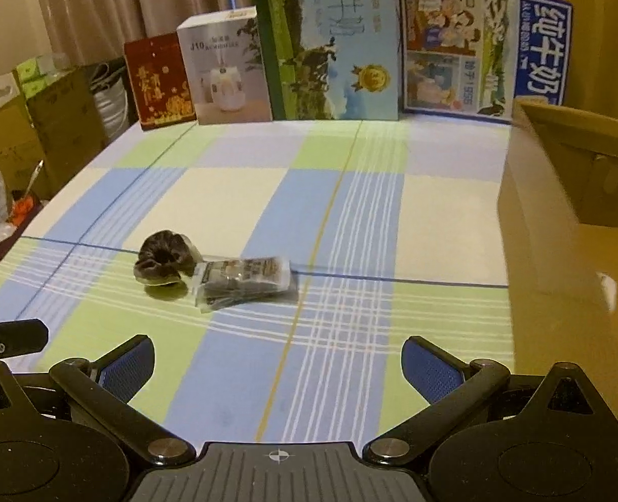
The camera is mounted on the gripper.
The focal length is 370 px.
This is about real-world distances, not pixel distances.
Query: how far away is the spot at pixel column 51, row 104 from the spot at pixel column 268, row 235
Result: I get 108.3 cm.
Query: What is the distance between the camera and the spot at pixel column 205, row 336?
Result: Roughly 29.3 cm from the viewpoint.
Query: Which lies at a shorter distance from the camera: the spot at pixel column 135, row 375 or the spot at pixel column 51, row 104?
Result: The spot at pixel column 135, row 375, it seems.
